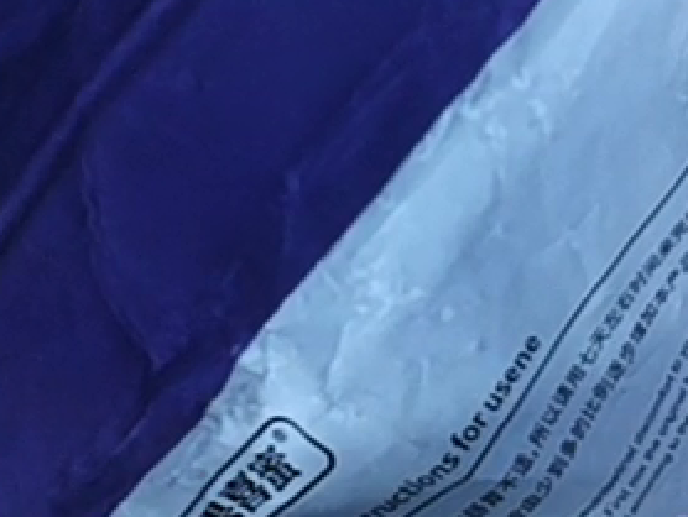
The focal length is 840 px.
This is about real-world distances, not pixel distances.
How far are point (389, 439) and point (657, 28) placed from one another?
0.052 metres

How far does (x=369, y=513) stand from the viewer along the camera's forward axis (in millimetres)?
90

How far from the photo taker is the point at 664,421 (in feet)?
0.339

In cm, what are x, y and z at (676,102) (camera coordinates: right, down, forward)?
(3.7, -1.7, 8.7)

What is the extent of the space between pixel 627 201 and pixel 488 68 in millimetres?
24

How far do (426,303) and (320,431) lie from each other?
0.66 inches

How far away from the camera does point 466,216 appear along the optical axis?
0.082 m

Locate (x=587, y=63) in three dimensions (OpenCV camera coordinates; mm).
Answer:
(25, -20, 81)

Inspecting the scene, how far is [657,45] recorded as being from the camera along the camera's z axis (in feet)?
0.273

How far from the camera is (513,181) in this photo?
8.2cm

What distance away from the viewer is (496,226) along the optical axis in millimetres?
83

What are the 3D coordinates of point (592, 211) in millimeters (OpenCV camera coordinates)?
(27, -5, 87)

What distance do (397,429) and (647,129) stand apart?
0.042 metres

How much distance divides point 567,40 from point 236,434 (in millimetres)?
51

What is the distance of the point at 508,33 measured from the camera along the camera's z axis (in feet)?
0.255

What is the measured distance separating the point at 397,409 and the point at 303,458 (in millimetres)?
11

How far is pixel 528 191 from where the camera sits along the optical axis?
0.083 metres

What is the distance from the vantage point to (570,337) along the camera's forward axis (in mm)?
92
